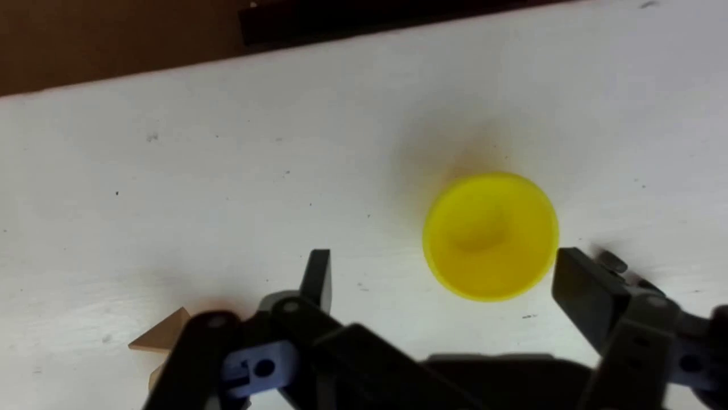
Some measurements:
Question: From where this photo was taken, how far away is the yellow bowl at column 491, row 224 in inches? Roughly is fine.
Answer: About 8 inches.

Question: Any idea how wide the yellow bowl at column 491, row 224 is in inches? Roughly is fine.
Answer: About 2 inches.

